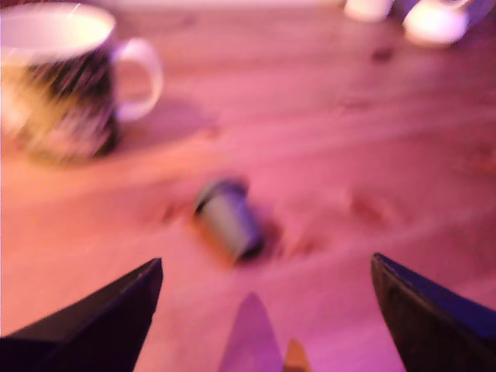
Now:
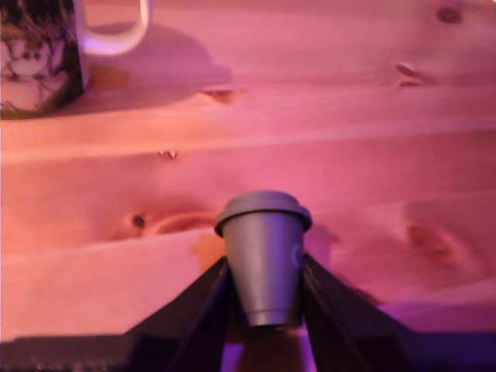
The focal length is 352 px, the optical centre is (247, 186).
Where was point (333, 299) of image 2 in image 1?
on the gripper
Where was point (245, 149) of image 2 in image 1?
[231, 167]
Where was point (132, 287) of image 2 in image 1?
[164, 254]
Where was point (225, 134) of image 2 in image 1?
[216, 159]
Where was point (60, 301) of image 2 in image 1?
[121, 265]
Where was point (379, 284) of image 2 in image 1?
[331, 236]
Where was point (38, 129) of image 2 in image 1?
[90, 172]
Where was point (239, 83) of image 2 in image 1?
[223, 126]
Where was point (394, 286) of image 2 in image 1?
[341, 236]
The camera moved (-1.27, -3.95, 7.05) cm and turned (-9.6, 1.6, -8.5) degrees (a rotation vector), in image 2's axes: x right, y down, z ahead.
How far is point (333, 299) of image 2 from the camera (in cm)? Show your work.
Same point in image 1: it moves with the camera, so can't triangulate
Depth by eye ≈ 9.4 cm
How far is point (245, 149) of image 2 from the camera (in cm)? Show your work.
Same point in image 1: (231, 167)
Lens distortion: small
Without the rotation = (231, 167) rotated by (9.6, -1.6, 8.5) degrees = (228, 104)
Disparity in y = 104 - 149 = -45 px
Pixels from centre = 104 - 186 = -82 px
Depth = (focal length · move down - pixels from centre · move ahead) / disparity = (352 · (-3.95) - (-82) · 7.05) / (-45) = (-1390.4 - (-578.1)) / (-45) = -812.3 / (-45) = 18.1 cm
